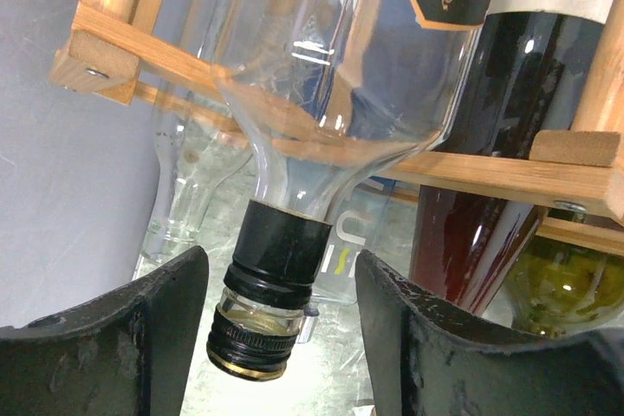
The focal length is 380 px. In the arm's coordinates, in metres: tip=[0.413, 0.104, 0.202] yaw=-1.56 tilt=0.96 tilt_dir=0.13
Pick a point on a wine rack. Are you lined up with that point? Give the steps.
Wine rack: pixel (587, 169)
Where the gripper would land, going straight down: (280, 254)
Offset right in the picture ≈ 0.087 m
Offset up in the picture ≈ 0.025 m
Picture right, in the arm's axes = (cos(yaw), sin(yaw)) = (cos(-1.56), sin(-1.56)) = (0.011, -1.000)
Picture up, in the arm's axes = (-sin(yaw), cos(yaw)) = (1.000, 0.011)
Move = offset right * picture right + offset up * picture up = 0.087 * (0.011, -1.000) + 0.025 * (1.000, 0.011) = (0.026, -0.087) m
New position = tip + move = (0.413, 0.104) + (0.026, -0.087) = (0.439, 0.017) m
Length of the move = sqrt(0.026^2 + (-0.087)^2) = 0.091 m
Lined up (within 0.02 m)? 0.091 >= 0.02, so no
